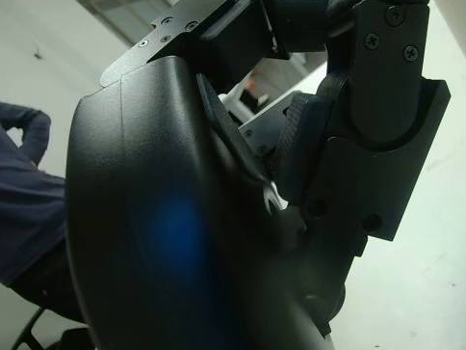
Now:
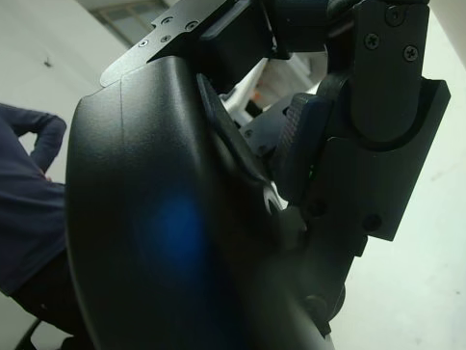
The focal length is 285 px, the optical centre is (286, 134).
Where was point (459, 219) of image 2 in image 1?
[456, 209]
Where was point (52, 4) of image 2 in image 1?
out of view
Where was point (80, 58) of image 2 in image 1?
[71, 49]
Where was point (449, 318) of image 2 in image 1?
[444, 311]
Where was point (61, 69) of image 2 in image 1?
[52, 61]
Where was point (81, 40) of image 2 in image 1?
[71, 30]
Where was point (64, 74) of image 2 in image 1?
[56, 66]
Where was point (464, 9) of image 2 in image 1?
out of view
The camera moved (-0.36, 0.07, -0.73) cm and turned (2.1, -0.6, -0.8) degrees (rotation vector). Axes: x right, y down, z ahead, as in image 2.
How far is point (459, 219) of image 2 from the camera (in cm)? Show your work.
Same point in image 1: (456, 209)
Lens distortion: small
Corrected for the turn = (456, 209) rotated by (-2.1, 0.6, 0.8) degrees = (461, 223)
Shift in y = 223 - 219 = 4 px, too small to triangulate
Depth: about 18.8 cm
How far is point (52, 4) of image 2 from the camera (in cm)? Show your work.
Same point in image 1: out of view, so can't triangulate
Depth: about 196.5 cm
